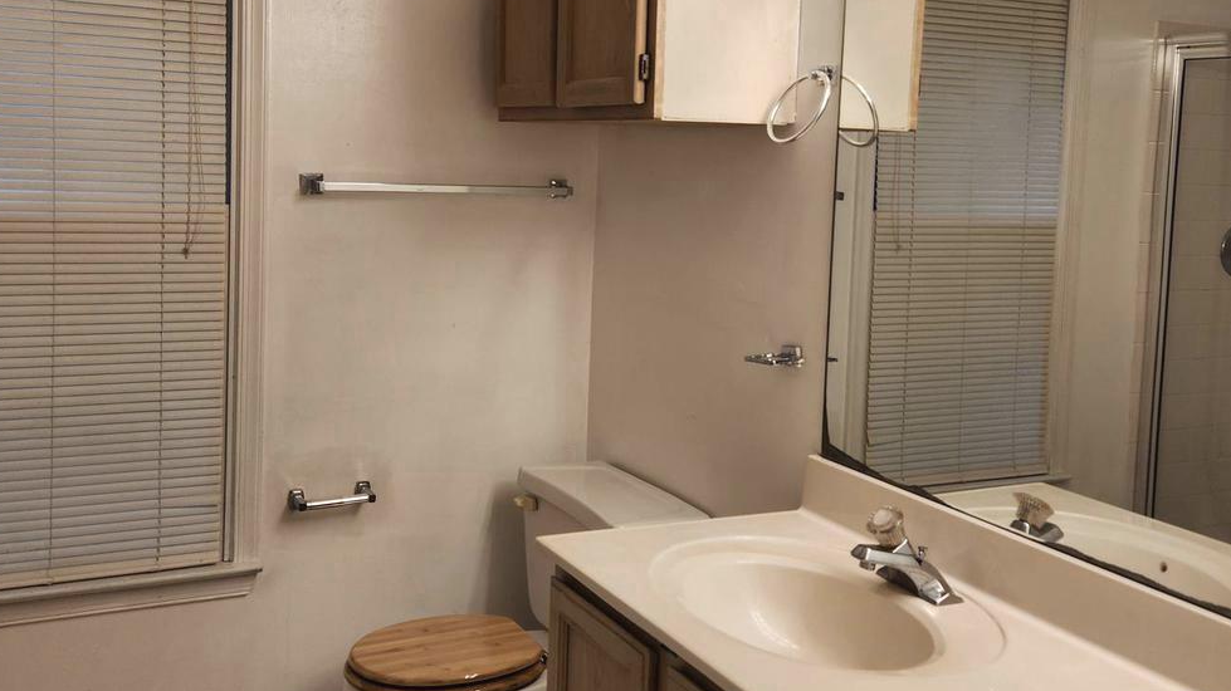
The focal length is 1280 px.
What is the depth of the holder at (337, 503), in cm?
289.8
